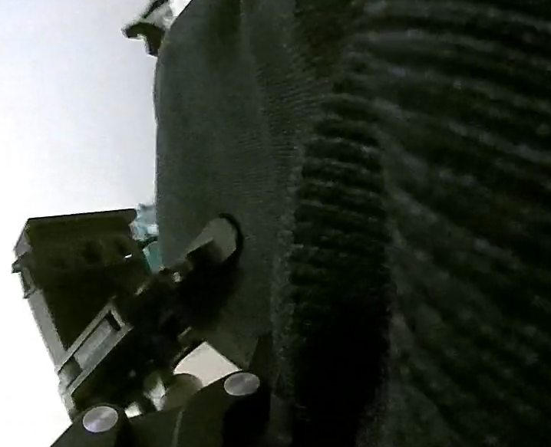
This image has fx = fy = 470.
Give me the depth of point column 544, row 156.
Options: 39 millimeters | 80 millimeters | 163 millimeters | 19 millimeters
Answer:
39 millimeters
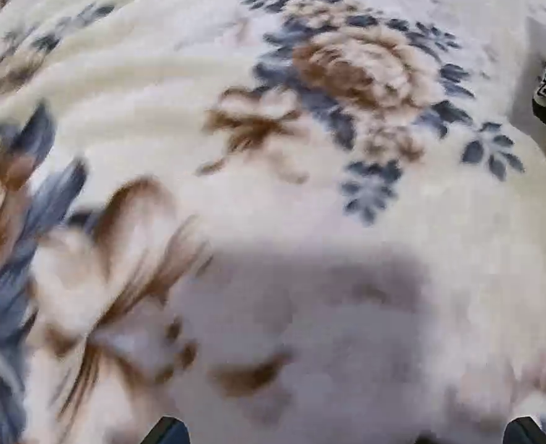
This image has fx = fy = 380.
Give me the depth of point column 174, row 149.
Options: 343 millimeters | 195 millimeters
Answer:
195 millimeters
